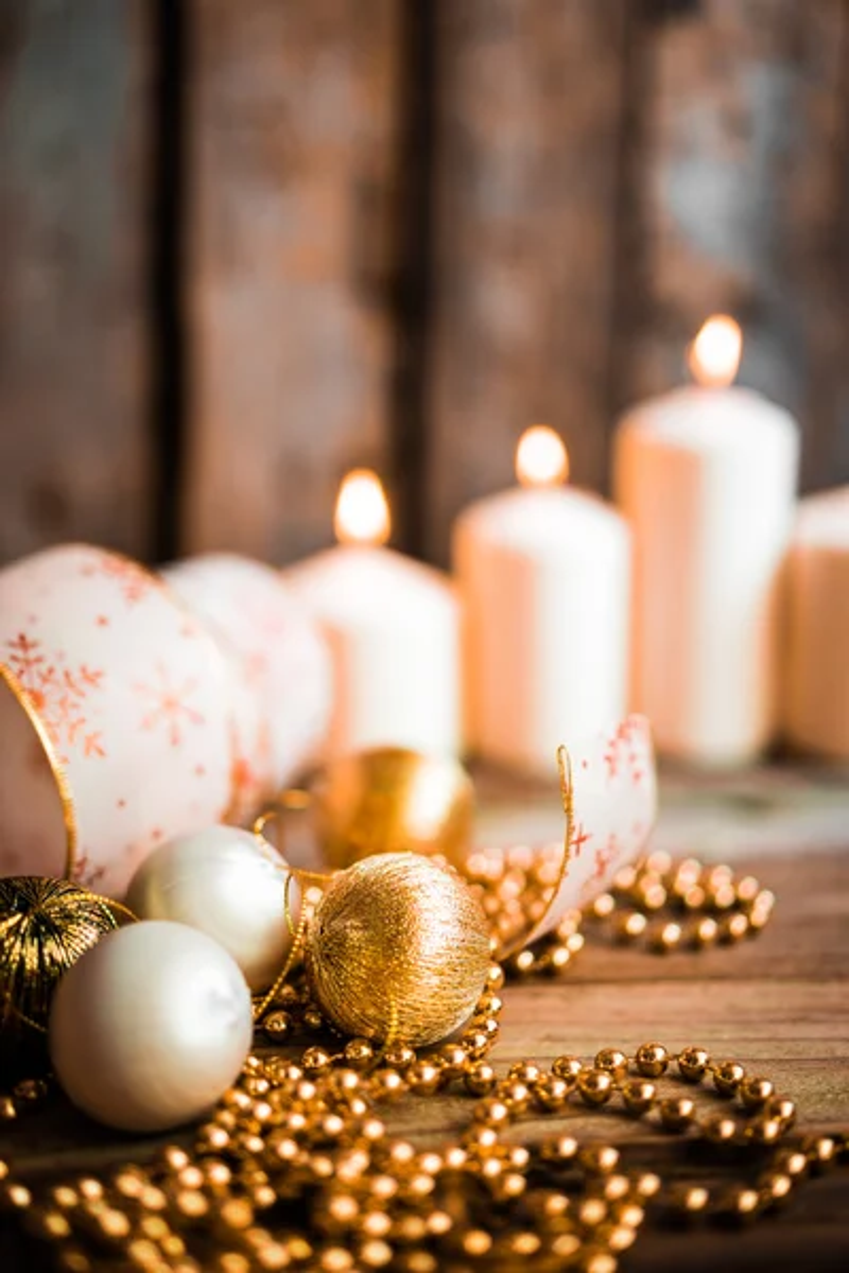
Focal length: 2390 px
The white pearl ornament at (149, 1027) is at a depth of 0.468 metres.
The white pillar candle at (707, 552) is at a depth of 0.692 metres.
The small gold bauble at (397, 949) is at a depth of 0.502 metres.
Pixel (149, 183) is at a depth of 0.759 metres.
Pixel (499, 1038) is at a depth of 0.525 metres.
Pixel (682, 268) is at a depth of 0.777 metres.
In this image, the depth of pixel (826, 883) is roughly 0.613 metres.
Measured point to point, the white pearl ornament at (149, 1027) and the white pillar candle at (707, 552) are 0.280 metres apart.
